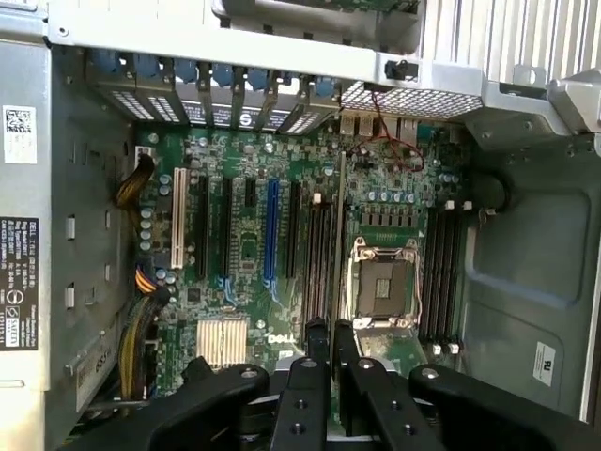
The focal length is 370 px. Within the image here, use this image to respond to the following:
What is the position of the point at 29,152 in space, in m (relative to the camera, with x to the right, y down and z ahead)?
(-0.125, -0.036, 0.169)

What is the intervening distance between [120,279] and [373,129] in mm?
255

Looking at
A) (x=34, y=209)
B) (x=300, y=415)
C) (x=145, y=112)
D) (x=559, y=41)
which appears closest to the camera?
(x=300, y=415)

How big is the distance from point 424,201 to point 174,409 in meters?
0.34

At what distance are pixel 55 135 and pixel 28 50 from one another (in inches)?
1.49

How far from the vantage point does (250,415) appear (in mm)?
97

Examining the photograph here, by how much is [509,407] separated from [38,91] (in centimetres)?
21.5

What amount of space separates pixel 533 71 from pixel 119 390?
0.36 m

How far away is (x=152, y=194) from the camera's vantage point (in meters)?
0.32

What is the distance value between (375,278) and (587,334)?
0.17 metres

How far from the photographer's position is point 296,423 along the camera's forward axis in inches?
3.08

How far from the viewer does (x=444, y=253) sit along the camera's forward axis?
1.250ft

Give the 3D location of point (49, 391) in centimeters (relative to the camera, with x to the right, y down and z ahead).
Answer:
(-12.6, 8.1, 18.4)

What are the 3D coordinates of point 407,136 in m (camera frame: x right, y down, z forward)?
(0.097, -0.084, 0.333)

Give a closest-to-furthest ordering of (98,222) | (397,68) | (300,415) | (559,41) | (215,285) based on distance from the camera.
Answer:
(300,415) → (397,68) → (98,222) → (215,285) → (559,41)

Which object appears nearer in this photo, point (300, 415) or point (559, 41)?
point (300, 415)

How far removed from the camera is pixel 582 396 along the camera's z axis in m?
0.25

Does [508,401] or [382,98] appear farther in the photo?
[382,98]

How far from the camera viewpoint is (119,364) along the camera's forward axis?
0.818 feet

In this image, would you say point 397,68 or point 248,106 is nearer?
point 397,68

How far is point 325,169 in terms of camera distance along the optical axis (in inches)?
13.47

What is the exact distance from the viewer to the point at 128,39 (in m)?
0.17

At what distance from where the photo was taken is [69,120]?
191 millimetres
